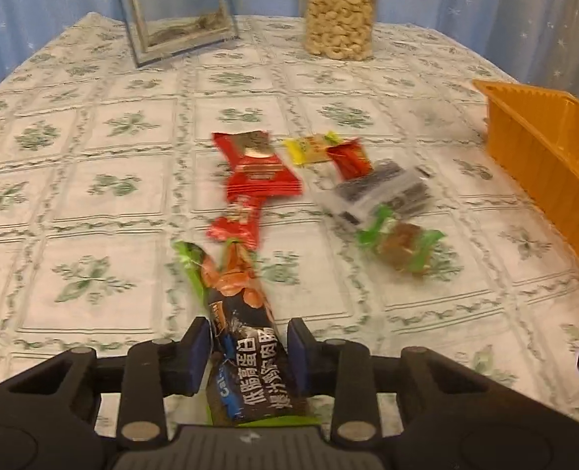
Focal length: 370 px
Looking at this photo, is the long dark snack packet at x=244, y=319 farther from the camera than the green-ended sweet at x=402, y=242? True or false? False
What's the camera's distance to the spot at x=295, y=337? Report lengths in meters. 0.120 meters.
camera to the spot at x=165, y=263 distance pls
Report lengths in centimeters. Looks like 20.2 centimeters.
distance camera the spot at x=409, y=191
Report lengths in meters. It's roughly 0.238 meters from the lens.
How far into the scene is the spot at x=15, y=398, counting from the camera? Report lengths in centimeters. I'd say 5.6 centimeters.
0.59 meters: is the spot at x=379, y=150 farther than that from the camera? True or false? False
